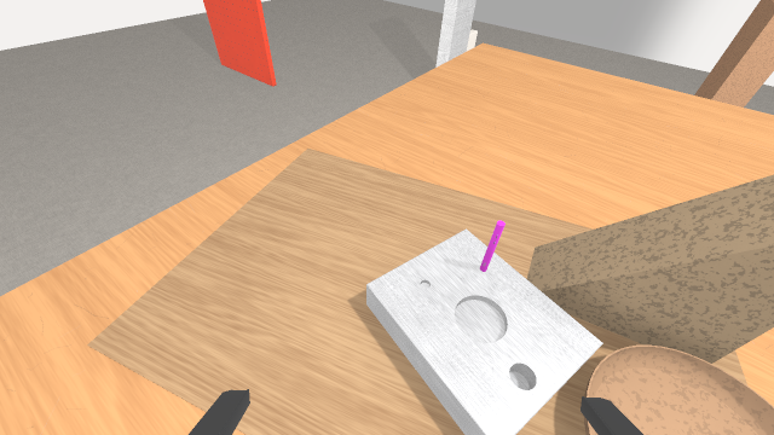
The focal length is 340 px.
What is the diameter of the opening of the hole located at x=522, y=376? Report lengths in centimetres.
1.6
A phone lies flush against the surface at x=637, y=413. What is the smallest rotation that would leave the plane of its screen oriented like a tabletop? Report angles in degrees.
0
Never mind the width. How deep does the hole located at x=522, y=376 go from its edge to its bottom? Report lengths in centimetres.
1.3
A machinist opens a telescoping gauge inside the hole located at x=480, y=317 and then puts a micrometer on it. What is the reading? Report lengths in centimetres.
3.5
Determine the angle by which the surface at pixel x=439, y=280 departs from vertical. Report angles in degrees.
90
